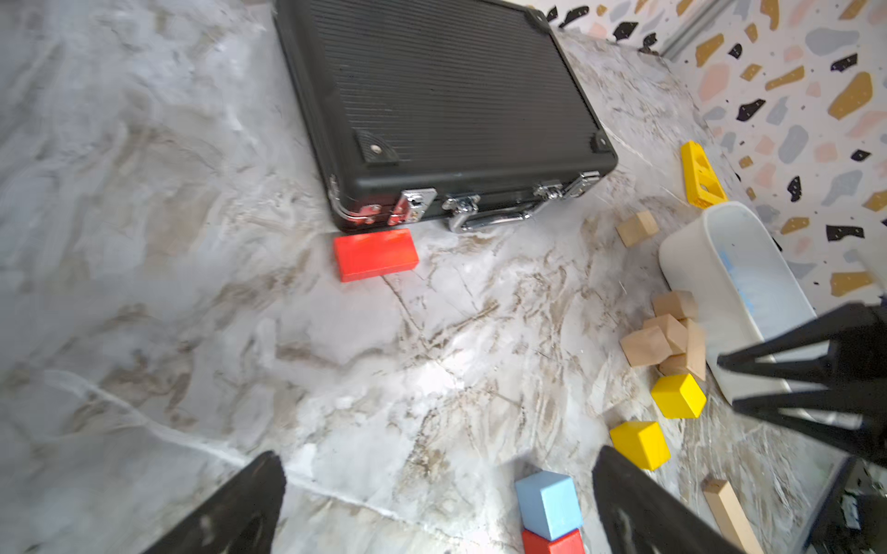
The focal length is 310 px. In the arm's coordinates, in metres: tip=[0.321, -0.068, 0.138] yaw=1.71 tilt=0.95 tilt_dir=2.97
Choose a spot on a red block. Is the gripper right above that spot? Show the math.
Red block: pixel (371, 255)
Where the gripper would land: (362, 448)
Offset right in the picture ≈ -0.008 m, after correcting for the viewing angle (in raw pixels, the point is right of the landing spot)
Offset up in the picture ≈ 0.123 m
Picture right, in the arm's axes = (cos(yaw), sin(yaw)) = (cos(1.71), sin(1.71)) = (-0.139, 0.990)
Picture up, in the arm's axes = (-sin(yaw), cos(yaw)) = (-0.990, -0.139)
Move = offset right × picture right + offset up × picture up = -0.008 × (-0.139, 0.990) + 0.123 × (-0.990, -0.139) = (-0.121, -0.025) m
Target = tip + move = (0.321, -0.068) + (-0.121, -0.025) = (0.200, -0.093) m
Distance to move = √((-0.121)² + (-0.025)²) = 0.124 m
Lined up (within 0.02 m)? 0.124 ≥ 0.02, so no
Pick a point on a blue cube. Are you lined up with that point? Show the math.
Blue cube: pixel (546, 491)
Where the gripper would land: (362, 448)
Offset right in the picture ≈ 0.123 m
Offset up in the picture ≈ -0.025 m
Picture right, in the arm's axes = (cos(yaw), sin(yaw)) = (cos(1.71), sin(1.71)) = (-0.139, 0.990)
Picture up, in the arm's axes = (-sin(yaw), cos(yaw)) = (-0.990, -0.139)
Move = offset right × picture right + offset up × picture up = 0.123 × (-0.139, 0.990) + (-0.025) × (-0.990, -0.139) = (0.008, 0.125) m
Target = tip + move = (0.321, -0.068) + (0.008, 0.125) = (0.329, 0.057) m
Distance to move = √(0.008² + 0.125²) = 0.125 m
Lined up (within 0.02 m)? 0.125 ≥ 0.02, so no
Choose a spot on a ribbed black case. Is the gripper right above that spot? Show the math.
Ribbed black case: pixel (441, 99)
Where the gripper would land: (362, 448)
Offset right in the picture ≈ 0.027 m
Offset up in the picture ≈ 0.238 m
Picture right, in the arm's axes = (cos(yaw), sin(yaw)) = (cos(1.71), sin(1.71)) = (-0.139, 0.990)
Picture up, in the arm's axes = (-sin(yaw), cos(yaw)) = (-0.990, -0.139)
Move = offset right × picture right + offset up × picture up = 0.027 × (-0.139, 0.990) + 0.238 × (-0.990, -0.139) = (-0.239, -0.006) m
Target = tip + move = (0.321, -0.068) + (-0.239, -0.006) = (0.082, -0.074) m
Distance to move = √((-0.239)² + (-0.006)²) = 0.239 m
Lined up (within 0.02 m)? 0.239 ≥ 0.02, so no
